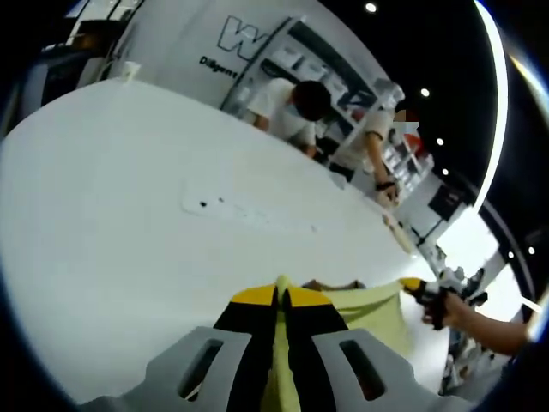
If I'm looking through this camera, how far away is the spot at x=310, y=130? [centimeters] Answer in a sentence.
The depth is 113.2 cm.

What depth does the camera see the spot at x=386, y=90 at? [centimeters] Tell me briefly.
Approximately 191.6 cm.

Pick the nearer of the spot at x=428, y=160 and the spot at x=185, y=159. Answer in a sentence.
I'd say the spot at x=185, y=159.

Taking 50 cm as the threshold, is the spot at x=303, y=269 beyond it from the camera?
No

